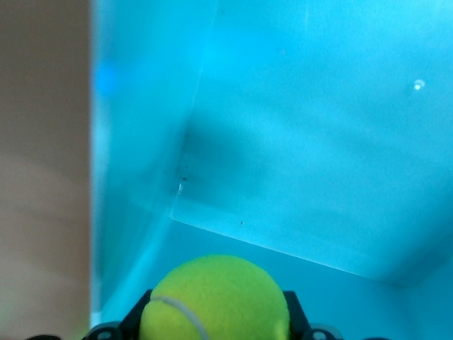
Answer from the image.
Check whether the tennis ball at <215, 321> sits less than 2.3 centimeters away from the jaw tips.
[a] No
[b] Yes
a
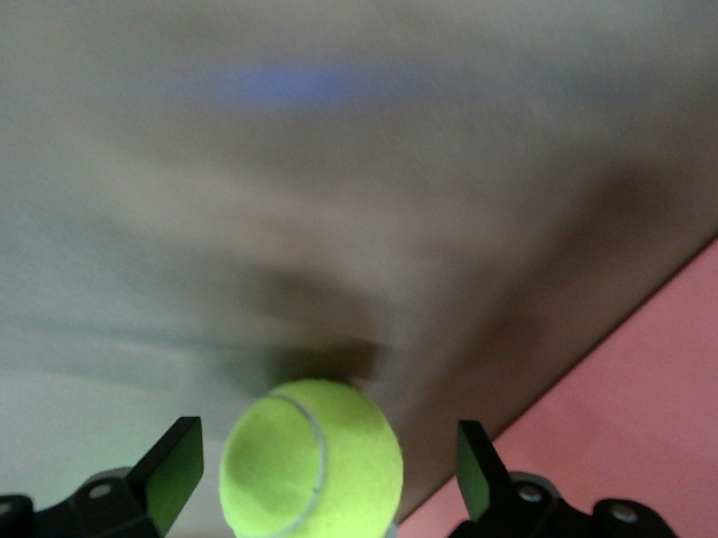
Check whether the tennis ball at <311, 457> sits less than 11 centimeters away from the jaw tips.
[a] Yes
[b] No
a
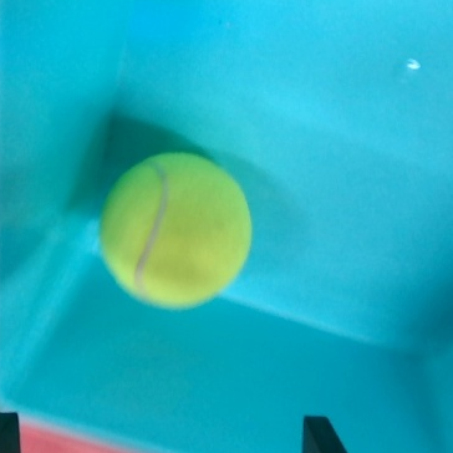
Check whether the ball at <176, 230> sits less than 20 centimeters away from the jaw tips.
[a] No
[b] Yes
b
